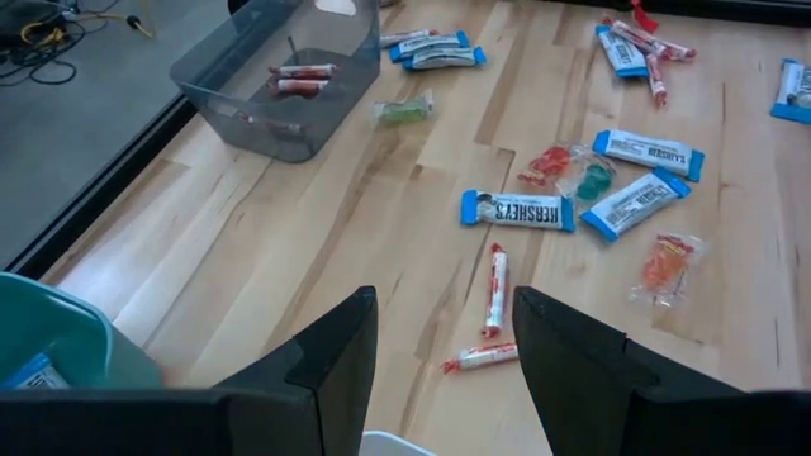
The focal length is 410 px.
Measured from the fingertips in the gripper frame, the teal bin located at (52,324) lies 0.277 m to the left, 0.113 m down and 0.163 m forward.
